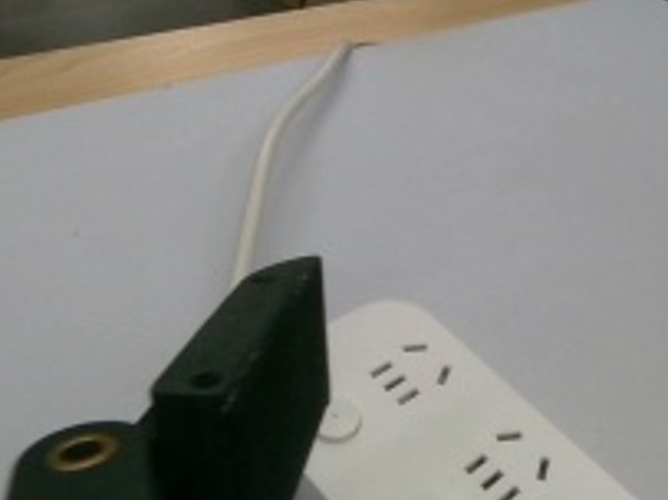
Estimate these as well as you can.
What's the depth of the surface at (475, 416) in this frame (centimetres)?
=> Approximately 21 centimetres.
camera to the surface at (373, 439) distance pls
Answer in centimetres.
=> Approximately 20 centimetres.
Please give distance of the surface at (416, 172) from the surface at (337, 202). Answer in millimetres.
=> Approximately 46 millimetres.
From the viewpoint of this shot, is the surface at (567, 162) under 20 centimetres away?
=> No.
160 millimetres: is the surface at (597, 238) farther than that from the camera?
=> Yes.
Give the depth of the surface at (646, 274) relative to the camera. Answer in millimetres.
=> Approximately 298 millimetres.
